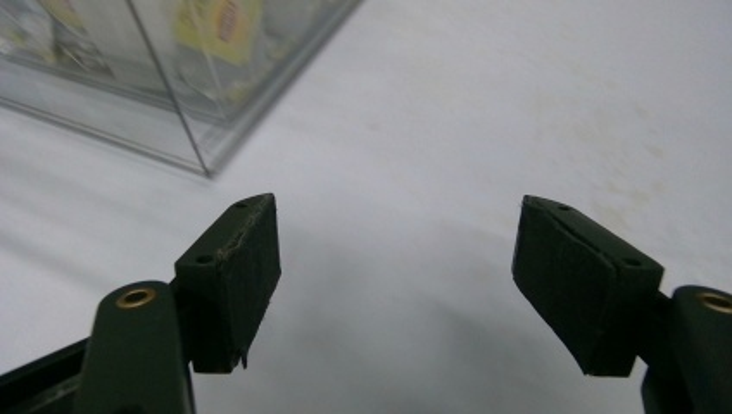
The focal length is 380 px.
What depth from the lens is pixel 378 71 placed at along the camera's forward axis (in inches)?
7.68

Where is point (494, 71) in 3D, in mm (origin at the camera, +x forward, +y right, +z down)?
(198, 69, -72)

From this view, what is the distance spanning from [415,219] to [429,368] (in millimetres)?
53

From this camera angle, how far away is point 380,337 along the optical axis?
0.115m

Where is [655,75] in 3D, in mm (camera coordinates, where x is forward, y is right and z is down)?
(202, 157, -71)

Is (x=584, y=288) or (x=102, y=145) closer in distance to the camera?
(x=584, y=288)

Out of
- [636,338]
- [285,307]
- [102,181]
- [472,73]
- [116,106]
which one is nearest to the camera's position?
[636,338]

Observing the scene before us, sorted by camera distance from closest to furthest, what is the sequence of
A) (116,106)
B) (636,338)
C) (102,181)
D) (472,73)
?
(636,338), (102,181), (116,106), (472,73)

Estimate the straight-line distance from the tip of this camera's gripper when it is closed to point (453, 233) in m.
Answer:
0.035

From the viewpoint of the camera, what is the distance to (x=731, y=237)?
0.140m

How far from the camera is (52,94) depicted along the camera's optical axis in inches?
6.98

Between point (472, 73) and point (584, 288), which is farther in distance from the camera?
point (472, 73)

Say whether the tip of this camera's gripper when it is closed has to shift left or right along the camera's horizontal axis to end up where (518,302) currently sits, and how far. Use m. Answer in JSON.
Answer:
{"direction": "right", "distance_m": 0.042}

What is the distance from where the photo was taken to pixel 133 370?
0.049 m

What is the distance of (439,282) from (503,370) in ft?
0.106

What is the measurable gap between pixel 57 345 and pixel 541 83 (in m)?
0.226

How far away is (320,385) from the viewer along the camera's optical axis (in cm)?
10.7

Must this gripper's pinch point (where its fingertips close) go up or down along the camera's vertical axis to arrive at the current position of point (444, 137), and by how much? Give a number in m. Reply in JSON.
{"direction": "up", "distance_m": 0.038}

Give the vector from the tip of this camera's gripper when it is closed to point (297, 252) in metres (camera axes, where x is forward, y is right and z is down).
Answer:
(0.019, -0.032, 0.010)

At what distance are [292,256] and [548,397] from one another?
0.089 meters

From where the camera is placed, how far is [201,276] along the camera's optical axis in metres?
0.065

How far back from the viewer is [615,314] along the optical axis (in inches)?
2.63

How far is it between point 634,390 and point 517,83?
0.145 meters

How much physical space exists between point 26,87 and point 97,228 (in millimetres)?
103

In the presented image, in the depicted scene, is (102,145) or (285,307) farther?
(102,145)

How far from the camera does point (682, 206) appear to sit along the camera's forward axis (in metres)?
0.148

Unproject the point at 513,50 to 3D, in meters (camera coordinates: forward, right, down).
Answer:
(0.210, 0.084, -0.088)
